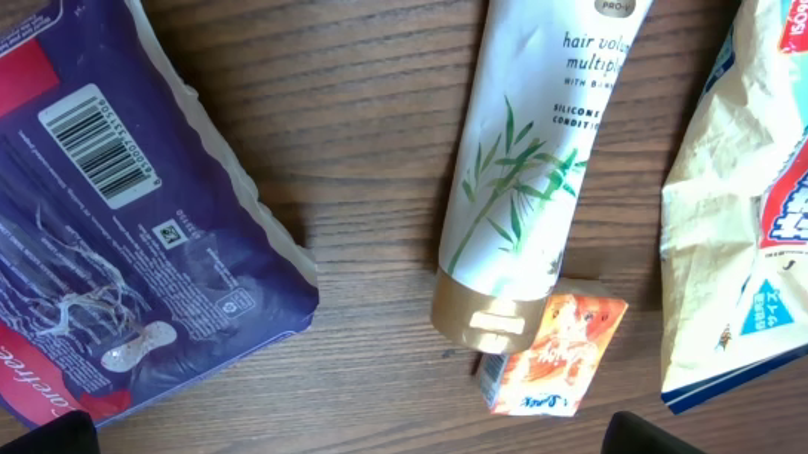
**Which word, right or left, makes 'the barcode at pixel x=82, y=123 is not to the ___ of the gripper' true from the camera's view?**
right

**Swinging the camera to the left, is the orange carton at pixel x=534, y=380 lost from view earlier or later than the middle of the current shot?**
earlier

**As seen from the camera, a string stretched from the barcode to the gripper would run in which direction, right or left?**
right

